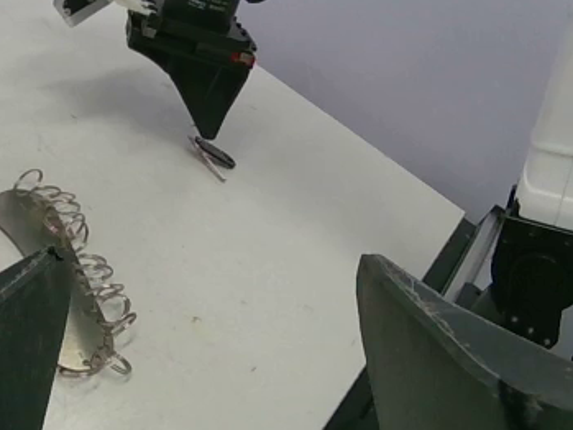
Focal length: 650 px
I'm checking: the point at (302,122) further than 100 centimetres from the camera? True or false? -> False.
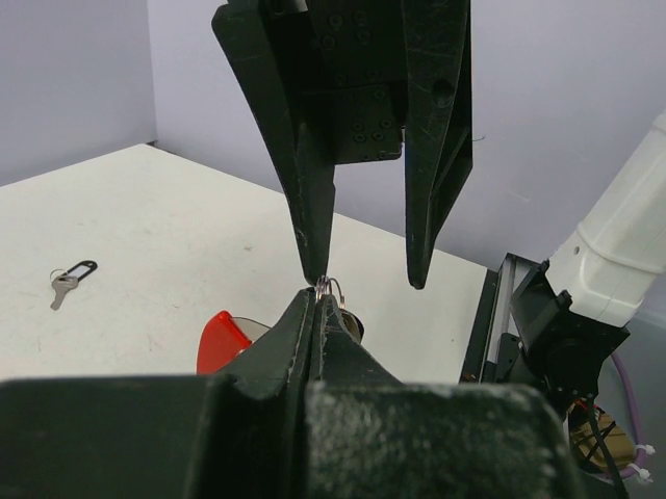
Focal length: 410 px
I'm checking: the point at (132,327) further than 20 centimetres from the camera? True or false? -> True.
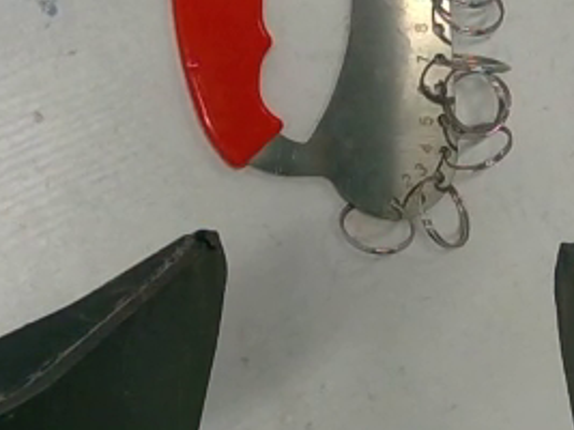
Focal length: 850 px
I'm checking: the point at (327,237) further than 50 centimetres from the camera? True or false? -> False.
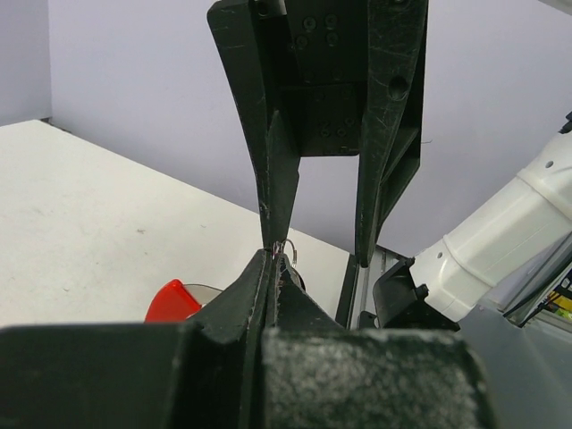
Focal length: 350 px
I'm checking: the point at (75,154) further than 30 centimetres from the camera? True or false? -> True.
